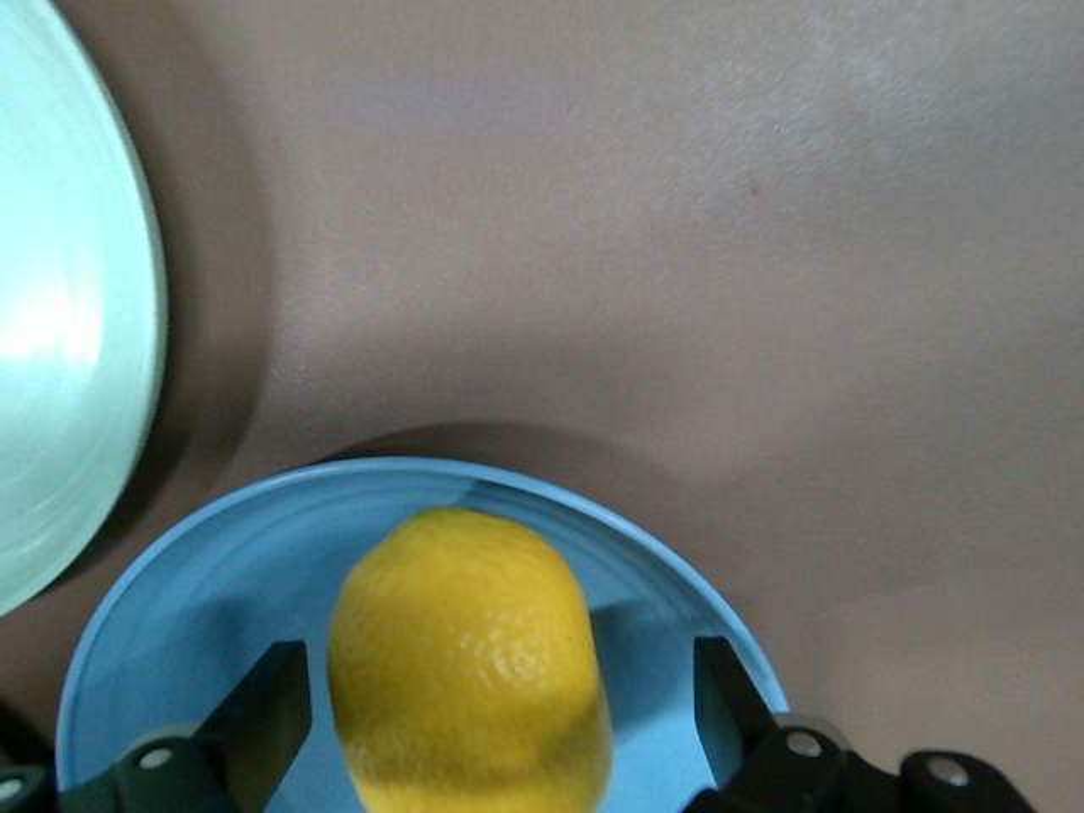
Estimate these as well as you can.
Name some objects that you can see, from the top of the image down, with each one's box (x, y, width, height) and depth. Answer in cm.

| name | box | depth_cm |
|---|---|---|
| mint green plate | [0, 0, 166, 615] | 16.6 |
| blue plate | [56, 457, 730, 356] | 17.3 |
| yellow lemon | [327, 508, 286, 305] | 12.5 |

